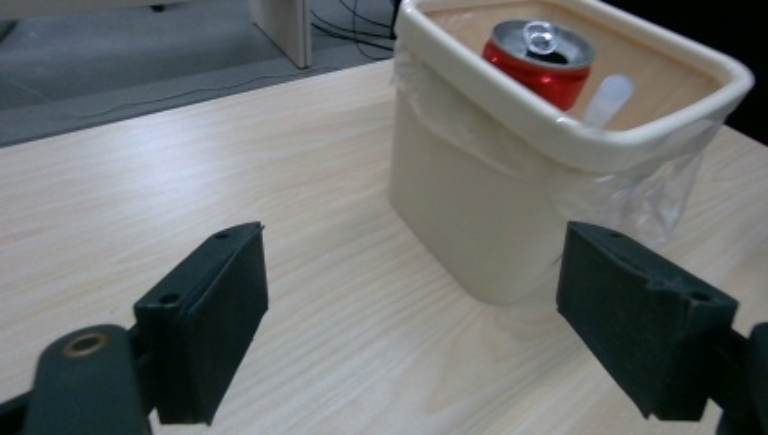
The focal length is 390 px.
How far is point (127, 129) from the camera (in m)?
0.36
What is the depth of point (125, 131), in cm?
35.7
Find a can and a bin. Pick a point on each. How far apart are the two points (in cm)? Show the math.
Can: pixel (542, 55), depth ~ 20.1 cm
Bin: pixel (508, 207), depth ~ 21.0 cm
Offset in the image plane ~ 8.0 cm
Depth offset = 21.0 - 20.1 = 0.9 cm
Straight-line distance = sqrt(offset in the image plane**2 + depth offset**2) = sqrt(8.0**2 + 0.9**2) = 8.1 cm
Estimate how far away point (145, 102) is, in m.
1.45
